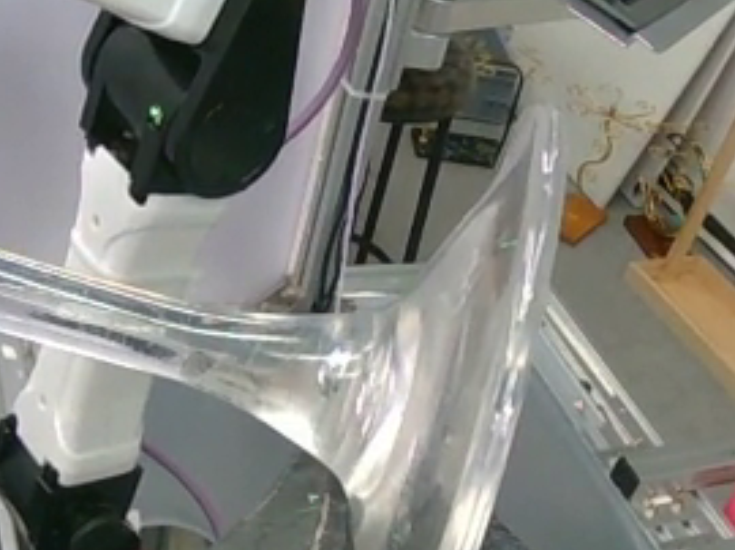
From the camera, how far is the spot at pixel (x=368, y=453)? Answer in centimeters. 12.4 cm.
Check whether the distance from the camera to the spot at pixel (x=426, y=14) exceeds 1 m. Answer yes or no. No.
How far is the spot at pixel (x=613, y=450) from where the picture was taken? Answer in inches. 37.5 in.
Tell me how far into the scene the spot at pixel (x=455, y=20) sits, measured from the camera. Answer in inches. 33.8 in.
